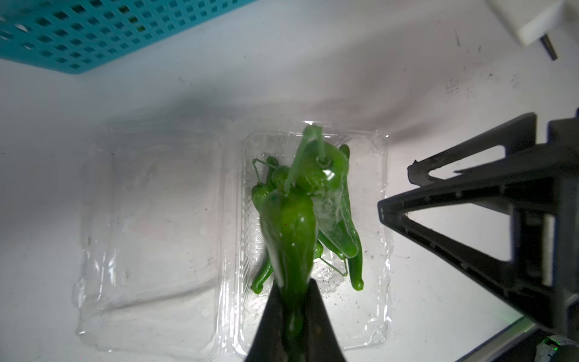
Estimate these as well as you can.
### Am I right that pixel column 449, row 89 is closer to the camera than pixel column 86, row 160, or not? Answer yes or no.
no

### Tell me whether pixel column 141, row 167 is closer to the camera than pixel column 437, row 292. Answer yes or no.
yes

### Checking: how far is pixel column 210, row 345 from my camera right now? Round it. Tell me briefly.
The depth is 20 centimetres.

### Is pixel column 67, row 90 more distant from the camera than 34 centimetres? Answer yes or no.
no

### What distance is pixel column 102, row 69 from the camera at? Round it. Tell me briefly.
Looks like 19 centimetres.

